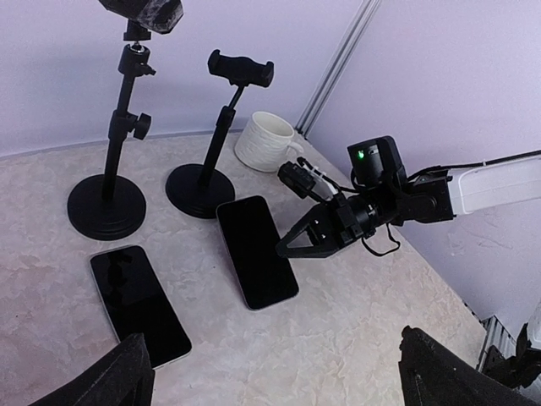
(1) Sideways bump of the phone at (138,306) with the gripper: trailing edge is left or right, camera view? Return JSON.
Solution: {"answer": "right"}
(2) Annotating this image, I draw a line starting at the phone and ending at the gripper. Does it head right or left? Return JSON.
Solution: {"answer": "right"}
